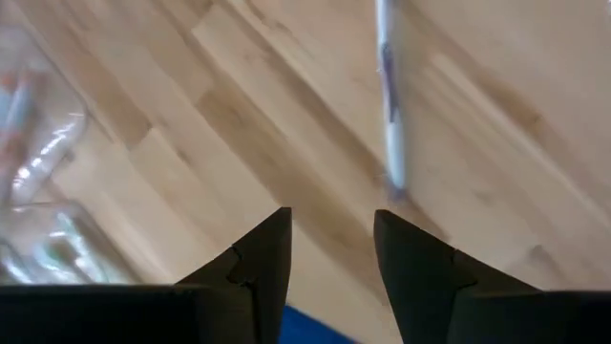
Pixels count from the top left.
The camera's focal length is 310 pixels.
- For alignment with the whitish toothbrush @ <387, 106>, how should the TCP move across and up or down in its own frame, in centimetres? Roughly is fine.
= 5 right, then 2 up
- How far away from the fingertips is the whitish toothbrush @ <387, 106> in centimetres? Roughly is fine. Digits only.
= 16
